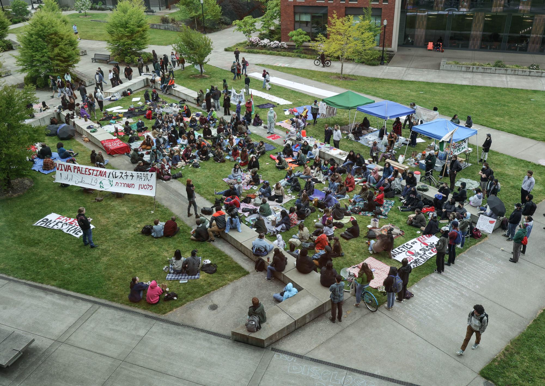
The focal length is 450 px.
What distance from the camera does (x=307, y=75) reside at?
39125mm

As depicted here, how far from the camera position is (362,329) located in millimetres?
12633

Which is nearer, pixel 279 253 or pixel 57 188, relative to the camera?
pixel 279 253

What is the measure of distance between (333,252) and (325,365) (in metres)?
4.92

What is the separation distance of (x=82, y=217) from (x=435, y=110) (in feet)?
64.7

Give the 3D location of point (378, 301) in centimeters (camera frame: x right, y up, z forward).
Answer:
(326, -334, 1377)

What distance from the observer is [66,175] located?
20219 millimetres

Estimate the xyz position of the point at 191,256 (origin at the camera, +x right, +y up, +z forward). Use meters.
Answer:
(-2.71, -2.11, 14.89)

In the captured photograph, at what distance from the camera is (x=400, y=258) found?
51.6ft

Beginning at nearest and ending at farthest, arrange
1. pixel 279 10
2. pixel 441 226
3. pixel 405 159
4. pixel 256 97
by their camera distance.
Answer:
pixel 441 226
pixel 405 159
pixel 256 97
pixel 279 10

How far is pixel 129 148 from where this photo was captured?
24812 mm

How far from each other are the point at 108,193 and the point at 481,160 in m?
18.8

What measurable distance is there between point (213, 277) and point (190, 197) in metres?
4.43

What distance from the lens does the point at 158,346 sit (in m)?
12.1

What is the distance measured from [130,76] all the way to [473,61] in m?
32.2

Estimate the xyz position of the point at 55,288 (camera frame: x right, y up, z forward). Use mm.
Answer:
(-6954, -3075, 14320)

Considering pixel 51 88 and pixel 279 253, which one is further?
pixel 51 88

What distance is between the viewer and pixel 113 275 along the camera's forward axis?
14.9m

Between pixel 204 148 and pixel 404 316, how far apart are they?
47.6 feet

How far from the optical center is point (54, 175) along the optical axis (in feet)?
72.5

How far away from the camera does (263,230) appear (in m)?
17.3

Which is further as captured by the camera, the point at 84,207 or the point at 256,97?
the point at 256,97

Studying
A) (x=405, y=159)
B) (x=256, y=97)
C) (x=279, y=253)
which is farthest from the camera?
(x=256, y=97)
